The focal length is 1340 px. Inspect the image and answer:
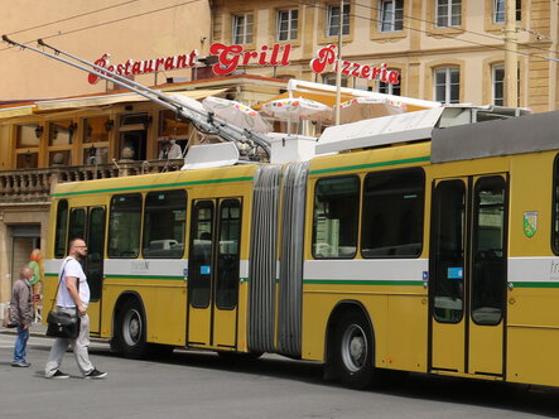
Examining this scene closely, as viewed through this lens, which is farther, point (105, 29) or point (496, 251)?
point (105, 29)

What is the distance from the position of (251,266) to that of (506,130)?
556 centimetres

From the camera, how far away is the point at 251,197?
18637 mm

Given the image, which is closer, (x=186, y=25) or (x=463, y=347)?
(x=463, y=347)

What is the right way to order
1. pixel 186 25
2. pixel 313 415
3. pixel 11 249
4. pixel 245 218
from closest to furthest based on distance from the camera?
pixel 313 415 → pixel 245 218 → pixel 11 249 → pixel 186 25

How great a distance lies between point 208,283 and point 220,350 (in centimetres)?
107

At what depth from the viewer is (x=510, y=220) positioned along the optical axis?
45.1 ft

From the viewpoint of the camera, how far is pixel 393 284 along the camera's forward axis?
50.8 feet

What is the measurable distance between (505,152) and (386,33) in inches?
1450

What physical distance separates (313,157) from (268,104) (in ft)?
47.7

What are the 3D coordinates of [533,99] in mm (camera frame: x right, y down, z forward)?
(9099, -3968, 47643)

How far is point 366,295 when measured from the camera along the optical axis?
16.0m

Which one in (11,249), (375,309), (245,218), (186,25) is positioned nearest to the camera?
(375,309)

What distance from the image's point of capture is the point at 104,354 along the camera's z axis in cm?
2304

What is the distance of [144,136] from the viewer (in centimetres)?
4350

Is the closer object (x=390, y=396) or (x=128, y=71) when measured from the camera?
(x=390, y=396)

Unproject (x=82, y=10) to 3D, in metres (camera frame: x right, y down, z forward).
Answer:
(-7.13, -7.27, 50.12)

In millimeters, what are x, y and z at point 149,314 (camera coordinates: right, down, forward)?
(-1970, 1612, 21191)

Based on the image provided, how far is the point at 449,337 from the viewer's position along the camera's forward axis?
47.7 feet

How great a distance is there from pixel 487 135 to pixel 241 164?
5727 millimetres

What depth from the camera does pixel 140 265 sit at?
2134 centimetres

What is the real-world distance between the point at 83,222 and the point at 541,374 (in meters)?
11.4

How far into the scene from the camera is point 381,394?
1554 cm
